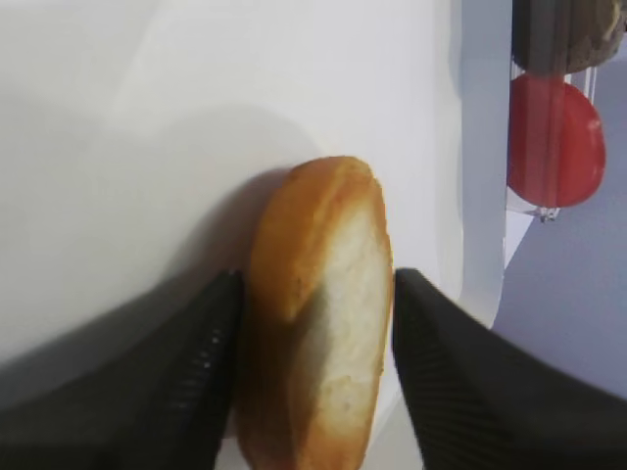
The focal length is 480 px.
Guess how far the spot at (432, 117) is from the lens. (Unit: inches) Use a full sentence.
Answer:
From the viewpoint of this photo, the spot at (432, 117) is 9.6 in away.
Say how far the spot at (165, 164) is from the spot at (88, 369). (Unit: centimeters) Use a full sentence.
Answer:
As the crow flies, the spot at (165, 164) to the spot at (88, 369) is 4.7 cm.
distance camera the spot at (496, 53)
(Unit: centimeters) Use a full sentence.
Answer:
The range from the camera to the spot at (496, 53) is 26.0 cm.
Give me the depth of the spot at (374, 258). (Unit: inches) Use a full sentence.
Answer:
The spot at (374, 258) lies at roughly 5.0 in from the camera.
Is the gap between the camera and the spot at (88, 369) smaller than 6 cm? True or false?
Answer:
false
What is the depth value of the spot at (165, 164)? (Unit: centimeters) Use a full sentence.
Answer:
The depth of the spot at (165, 164) is 11.2 cm.
